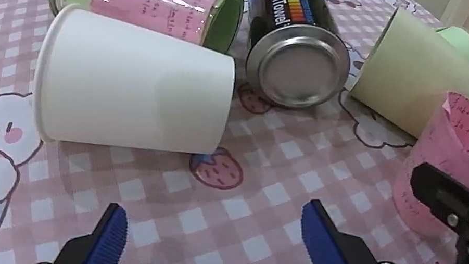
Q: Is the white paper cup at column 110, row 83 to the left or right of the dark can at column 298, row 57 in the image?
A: Left
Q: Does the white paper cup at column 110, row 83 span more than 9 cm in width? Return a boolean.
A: False
